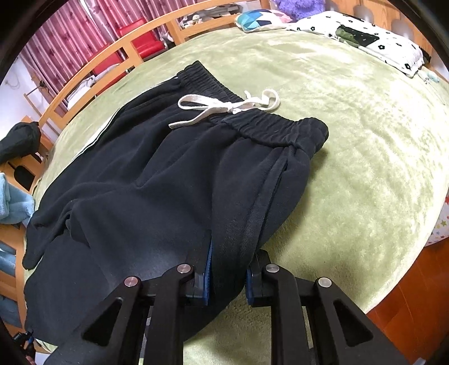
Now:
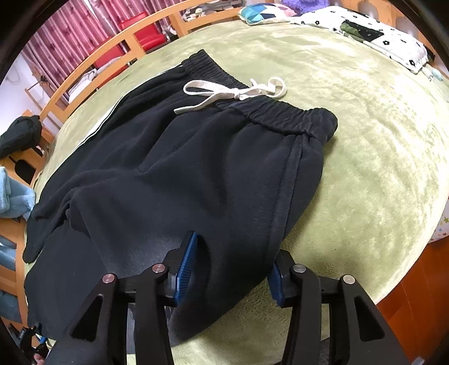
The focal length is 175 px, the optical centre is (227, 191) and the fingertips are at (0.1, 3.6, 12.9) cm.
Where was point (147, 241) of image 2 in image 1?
[144, 253]
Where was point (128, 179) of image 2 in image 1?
[125, 193]
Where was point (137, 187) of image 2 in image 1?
[134, 201]
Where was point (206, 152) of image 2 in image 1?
[199, 169]
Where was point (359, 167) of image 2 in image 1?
[350, 180]
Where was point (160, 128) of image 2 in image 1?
[156, 142]
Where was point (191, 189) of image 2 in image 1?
[186, 205]
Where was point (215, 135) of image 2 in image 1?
[207, 150]
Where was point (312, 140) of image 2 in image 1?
[298, 151]
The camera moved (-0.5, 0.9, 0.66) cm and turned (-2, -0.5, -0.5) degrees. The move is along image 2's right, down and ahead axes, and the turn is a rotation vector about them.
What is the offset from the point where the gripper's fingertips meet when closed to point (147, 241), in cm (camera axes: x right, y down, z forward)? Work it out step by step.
In image 1: (144, 253)
Lens distortion: too large to triangulate
Estimated depth ~ 14.0 cm
Right of the camera ~ -7.2 cm
Down from the camera ~ 4.4 cm
Offset = (right, down, depth) - fingertips = (-7.2, 4.4, 14.0) - (0.1, 3.6, 12.9) = (-7.3, 0.8, 1.1) cm
If I closed now, would that point be between the fingertips? no
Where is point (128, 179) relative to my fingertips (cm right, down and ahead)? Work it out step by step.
In image 1: (125, 193)
Lens distortion: too large to triangulate
Estimated depth ~ 18.4 cm
Right of the camera ~ -11.9 cm
Down from the camera ~ -1.5 cm
Offset = (right, down, depth) - fingertips = (-11.9, -1.5, 18.4) - (0.1, 3.6, 12.9) = (-12.0, -5.1, 5.5) cm
If I closed now, would that point be between the fingertips? no
